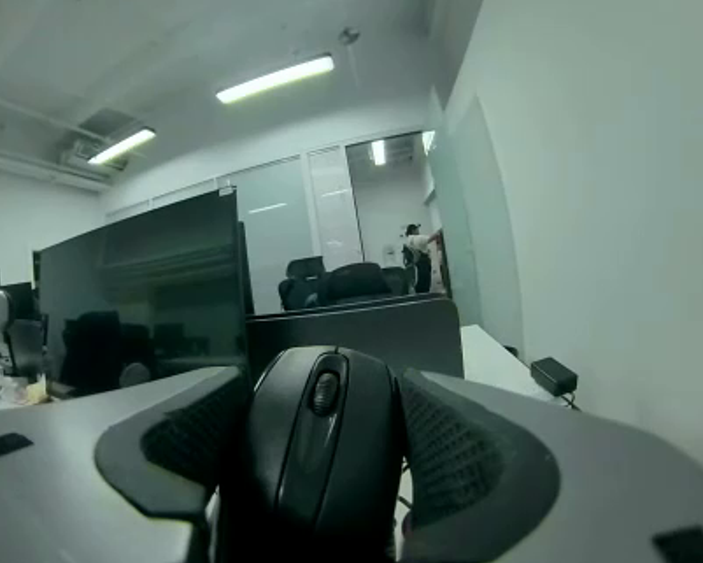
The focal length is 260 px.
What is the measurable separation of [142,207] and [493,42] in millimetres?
4958

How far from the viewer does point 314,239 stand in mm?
3212

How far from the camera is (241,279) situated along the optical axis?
1.276 ft

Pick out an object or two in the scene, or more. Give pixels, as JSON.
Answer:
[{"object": "black mouse", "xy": [312, 481]}]

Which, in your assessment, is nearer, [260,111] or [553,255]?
[553,255]

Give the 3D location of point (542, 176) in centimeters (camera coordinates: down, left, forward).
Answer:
(-62.4, -124.4, 145.0)

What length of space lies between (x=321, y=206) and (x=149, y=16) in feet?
9.96

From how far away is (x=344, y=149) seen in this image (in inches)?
120.80

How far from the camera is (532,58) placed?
1.09m

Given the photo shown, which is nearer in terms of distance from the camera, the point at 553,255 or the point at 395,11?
the point at 553,255

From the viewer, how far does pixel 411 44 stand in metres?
2.81

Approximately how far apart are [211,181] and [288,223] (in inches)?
54.03

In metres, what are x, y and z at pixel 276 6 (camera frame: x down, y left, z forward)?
(-2.920, 0.739, 1.861)

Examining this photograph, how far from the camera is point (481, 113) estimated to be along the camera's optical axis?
76.03 inches

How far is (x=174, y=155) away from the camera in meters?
3.28

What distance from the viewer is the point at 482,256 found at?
2.34 metres

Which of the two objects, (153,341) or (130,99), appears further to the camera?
(130,99)

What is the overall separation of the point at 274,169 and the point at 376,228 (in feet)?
6.19
